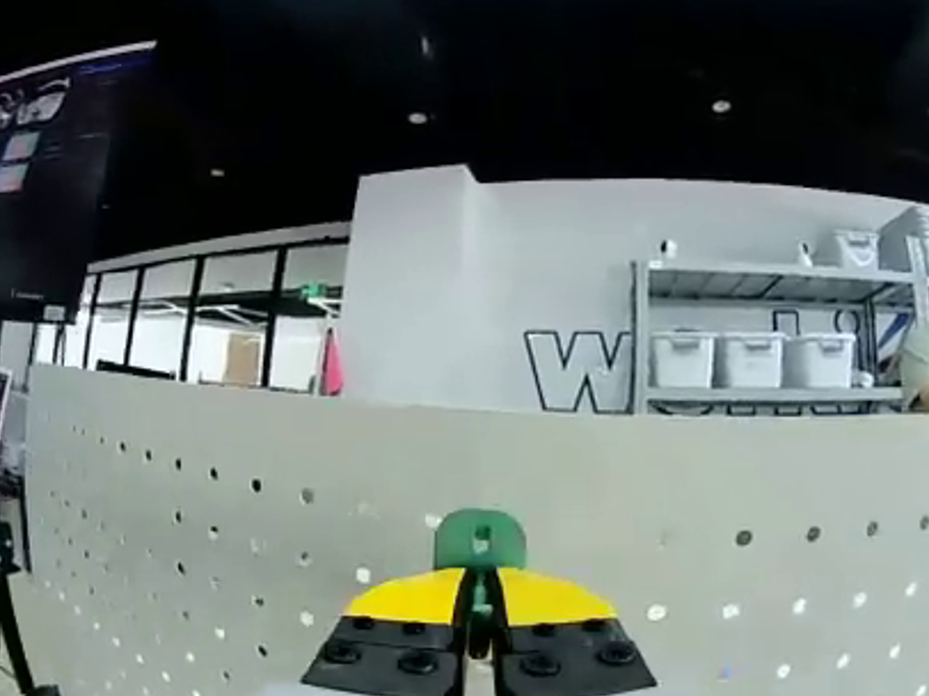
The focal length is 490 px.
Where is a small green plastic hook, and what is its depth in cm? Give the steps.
Position in the image: (481, 534)
Opposite edges: (435, 540), (525, 540)
Apparent size = 525 - 435 = 90 px
Physical size: about 2.4 cm
Depth = focal length * physical size / apparent size = 490 * 2.4 / 90 = 13.1 cm
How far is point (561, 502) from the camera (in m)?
0.14
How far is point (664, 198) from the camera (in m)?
2.57
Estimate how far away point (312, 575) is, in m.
0.16
